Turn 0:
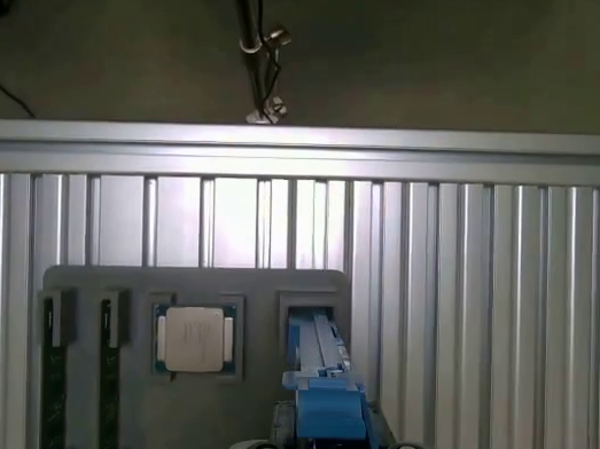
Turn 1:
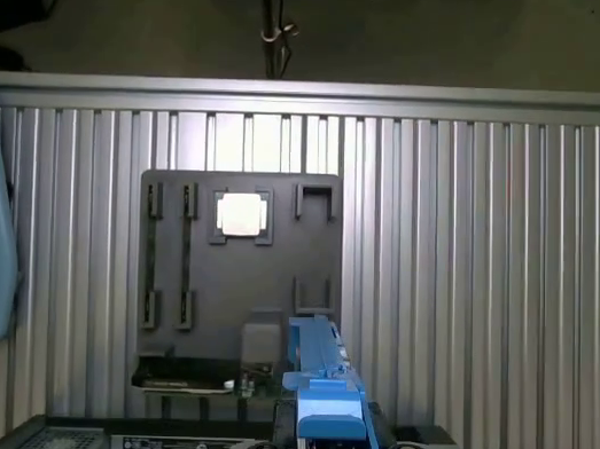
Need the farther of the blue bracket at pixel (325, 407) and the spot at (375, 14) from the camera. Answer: The spot at (375, 14).
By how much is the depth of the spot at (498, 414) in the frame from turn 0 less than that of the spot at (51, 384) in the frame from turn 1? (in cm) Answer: 13.1 centimeters.
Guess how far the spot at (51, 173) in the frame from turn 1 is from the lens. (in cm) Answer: 46.1 centimeters.
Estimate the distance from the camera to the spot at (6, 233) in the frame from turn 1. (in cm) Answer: 42.1 centimeters.
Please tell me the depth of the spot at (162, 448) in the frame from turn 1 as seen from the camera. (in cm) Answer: 43.1 centimeters.
